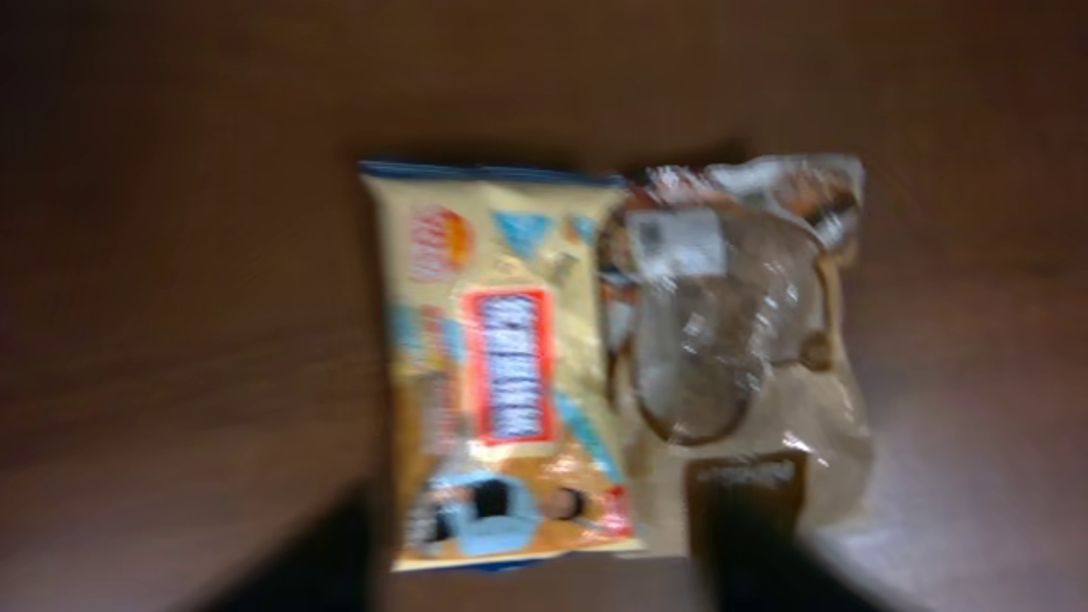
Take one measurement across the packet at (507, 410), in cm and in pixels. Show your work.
Physical size ≈ 21.0 cm
Edges: (492, 167), (517, 559)
Size in the image = √((517 − 492)² + (559 − 167)²) = 393 px
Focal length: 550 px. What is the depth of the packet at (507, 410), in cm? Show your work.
Depth = focal length × physical size / size in the image = 550 × 21.0 / 393 = 29.4 cm
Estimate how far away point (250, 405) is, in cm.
30.9
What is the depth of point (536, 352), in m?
0.292
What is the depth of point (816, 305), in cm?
31.2
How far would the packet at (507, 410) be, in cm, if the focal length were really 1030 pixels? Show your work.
Depth = focal length × physical size / size in the image = 1030 × 21.0 / 393 = 55.0 cm
